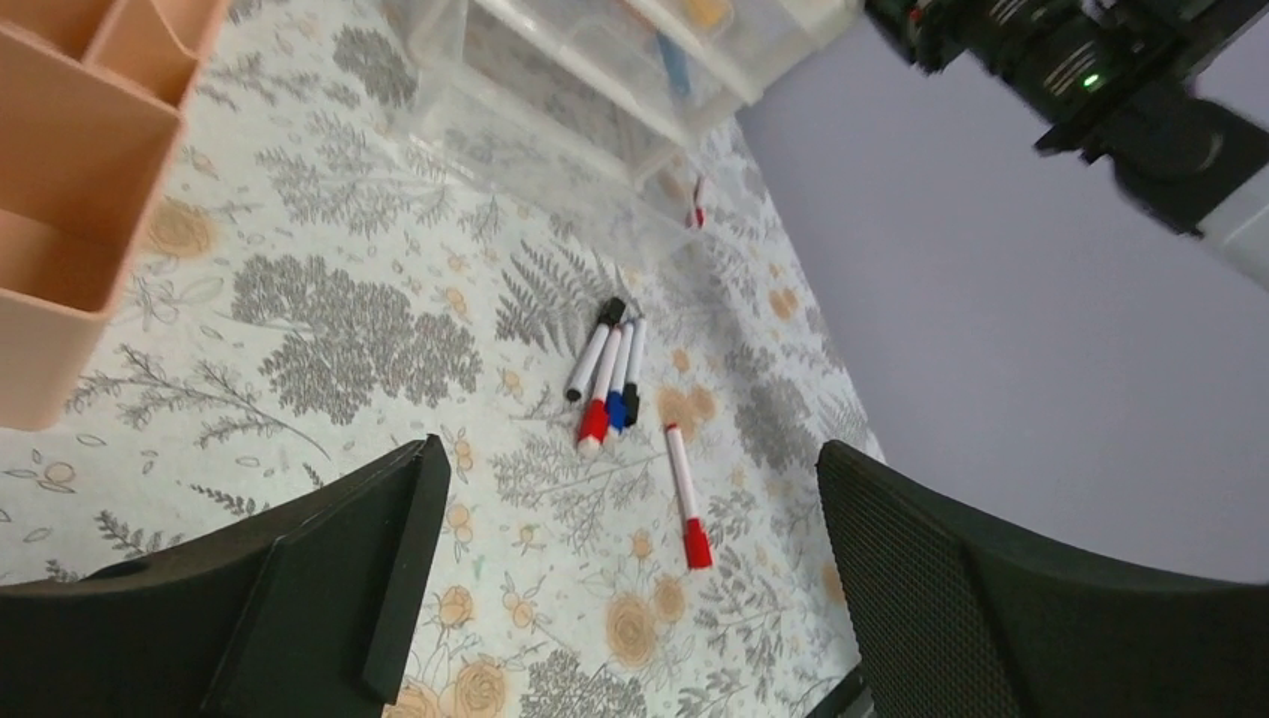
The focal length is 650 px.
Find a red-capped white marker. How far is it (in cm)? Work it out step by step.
Location: (693, 530)
Edge pixels: (677, 426), (700, 567)
Span in the image = √((700 − 677)² + (567 − 426)²) = 143 px
True span ≈ 10.2 cm
Distance = focal length × true span / span in the image = 650 × 10.2 / 143 = 46.4 cm
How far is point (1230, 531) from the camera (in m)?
0.638
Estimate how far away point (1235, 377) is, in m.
0.631
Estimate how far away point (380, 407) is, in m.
0.320
